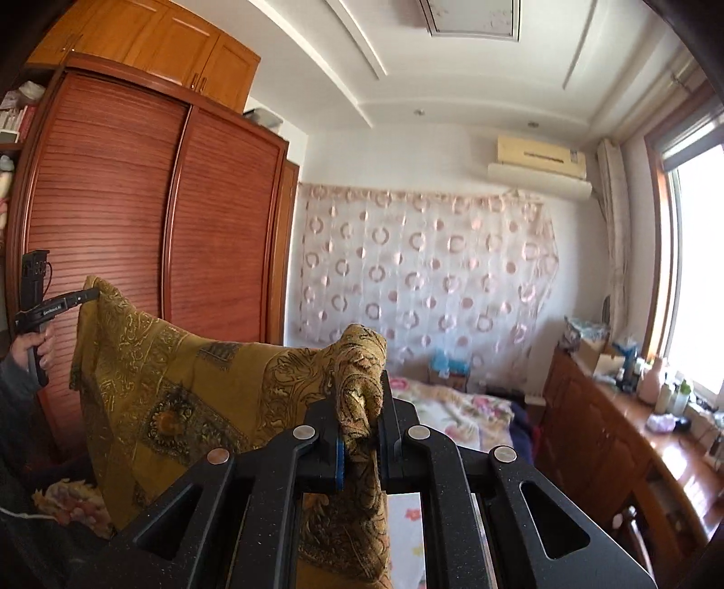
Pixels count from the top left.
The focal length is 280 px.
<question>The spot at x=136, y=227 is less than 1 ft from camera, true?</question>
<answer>no</answer>
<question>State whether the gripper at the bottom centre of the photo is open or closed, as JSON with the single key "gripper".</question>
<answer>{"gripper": "closed"}</answer>
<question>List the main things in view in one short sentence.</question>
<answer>In view are a patterned golden-brown cloth, black gripper jaws, a reddish wooden wardrobe, a bed with floral bedding, a sheer curtain with circles, an air conditioner, a window and a wooden cabinet with bottles on it.</answer>
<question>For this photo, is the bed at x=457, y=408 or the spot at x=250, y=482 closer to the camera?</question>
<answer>the spot at x=250, y=482</answer>
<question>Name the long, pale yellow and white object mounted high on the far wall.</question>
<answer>It is a wall-mounted air conditioner.</answer>
